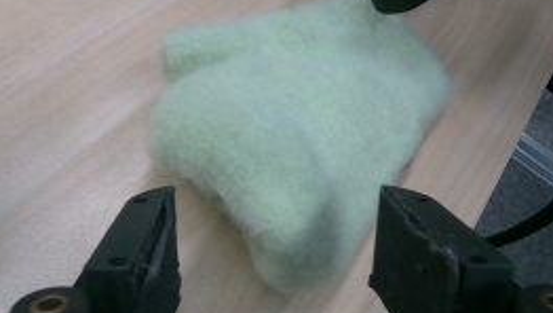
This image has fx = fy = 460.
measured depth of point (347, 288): 13.6 cm
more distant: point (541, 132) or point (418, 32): point (541, 132)
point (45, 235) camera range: 11.7 cm
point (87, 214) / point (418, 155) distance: 11.7 cm
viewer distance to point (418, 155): 17.2 cm
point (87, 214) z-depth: 12.4 cm
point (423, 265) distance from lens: 8.0 cm
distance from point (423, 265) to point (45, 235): 9.5 cm
